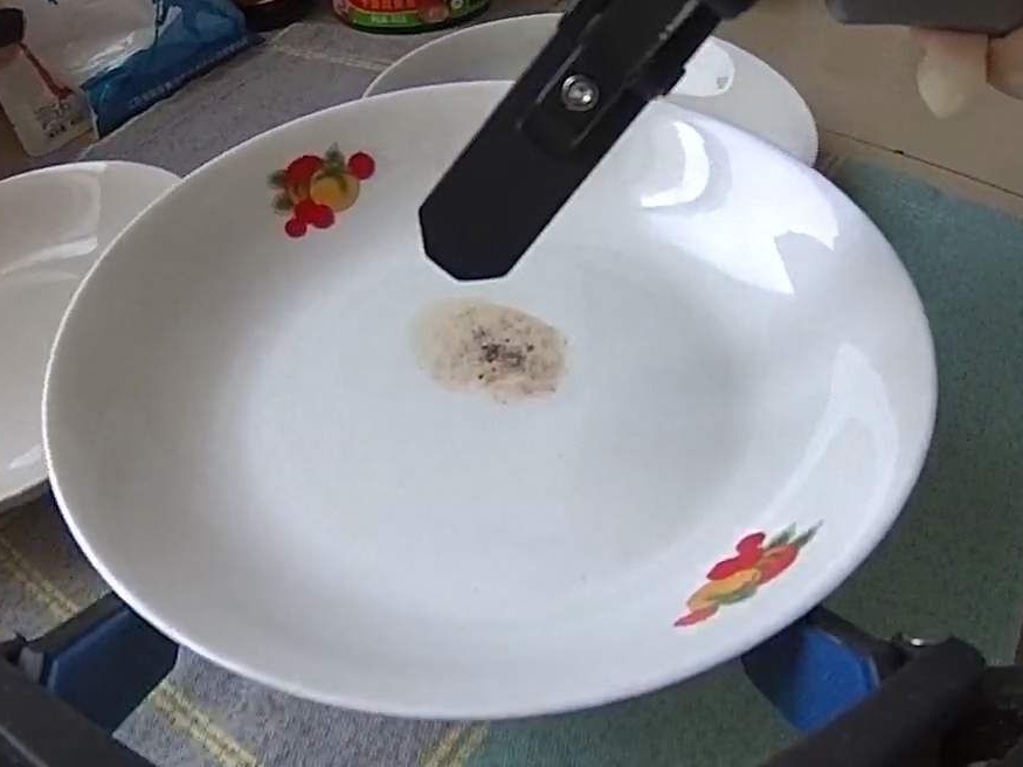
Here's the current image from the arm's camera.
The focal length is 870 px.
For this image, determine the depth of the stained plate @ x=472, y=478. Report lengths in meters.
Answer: approximately 0.163 m
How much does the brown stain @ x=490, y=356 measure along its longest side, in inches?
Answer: approximately 1.4 in
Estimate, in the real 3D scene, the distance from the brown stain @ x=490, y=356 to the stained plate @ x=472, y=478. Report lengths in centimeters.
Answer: approximately 3.4 cm
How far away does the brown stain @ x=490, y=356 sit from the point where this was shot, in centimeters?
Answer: approximately 18.7 cm
